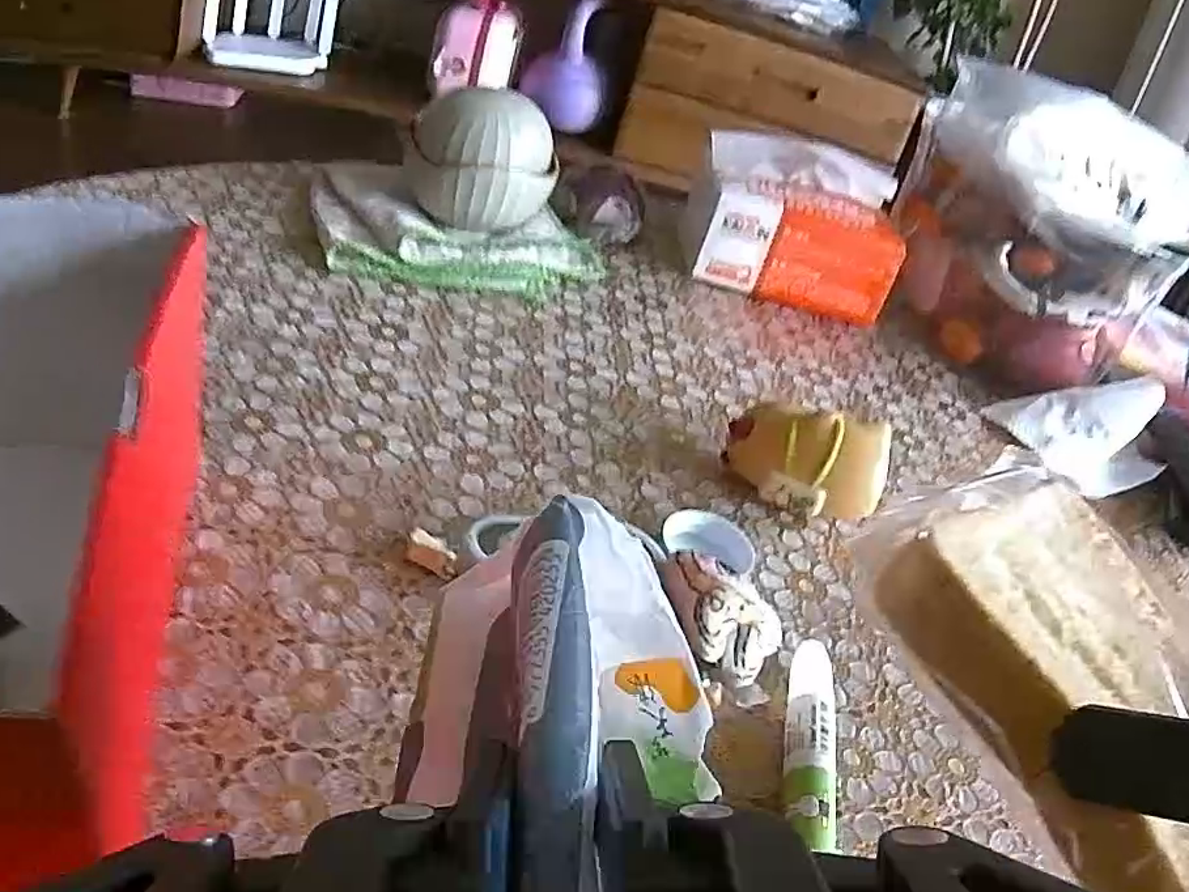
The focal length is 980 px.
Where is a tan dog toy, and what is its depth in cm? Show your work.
Pixel: (812, 464)
Opposite edges: (724, 451), (887, 473)
Apparent size = √((887 - 724)² + (473 - 451)²) = 164 px
Physical size ≈ 7.4 cm
Distance = focal length · physical size / apparent size = 980 · 7.4 / 164 = 44.2 cm
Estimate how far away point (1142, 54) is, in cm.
140.4
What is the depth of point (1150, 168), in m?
0.523
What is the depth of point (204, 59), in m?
1.602
